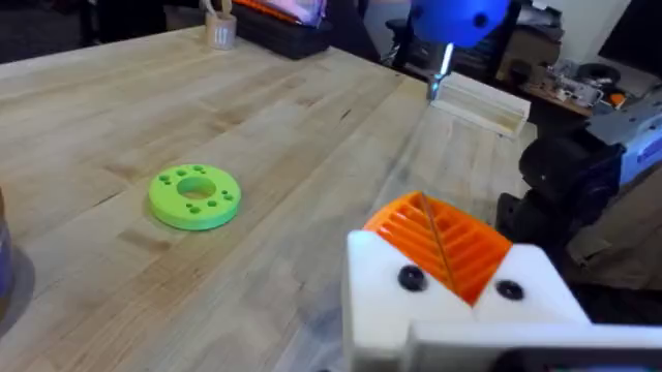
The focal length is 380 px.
Depth-wise, which is further back, the surface at <86, 27> or the lime-green disc at pixel <194, 196>?

the surface at <86, 27>

The surface at <258, 124> is how far from the camera?

56.1 cm

How far is the surface at <259, 262> from me, looking through this camera?

35.6 cm

What's the distance from my viewpoint to the surface at <179, 226>?

36.0 cm

Which is farther out, the surface at <169, 282> or the surface at <215, 211>?

the surface at <215, 211>

Tell me the distance from the camera to the surface at <252, 310>.

31.4 cm

